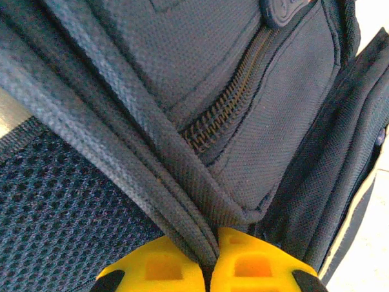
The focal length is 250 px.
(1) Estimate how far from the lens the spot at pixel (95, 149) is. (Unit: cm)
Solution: 5.6 centimetres
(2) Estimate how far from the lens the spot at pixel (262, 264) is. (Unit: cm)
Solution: 6.8 centimetres
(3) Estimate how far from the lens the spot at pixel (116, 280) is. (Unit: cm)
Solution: 6.0 centimetres
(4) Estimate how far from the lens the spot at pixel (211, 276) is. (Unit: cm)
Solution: 6.4 centimetres
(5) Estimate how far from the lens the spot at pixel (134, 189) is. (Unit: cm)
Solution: 6.1 centimetres
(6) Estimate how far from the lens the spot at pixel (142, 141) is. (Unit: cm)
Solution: 6.5 centimetres
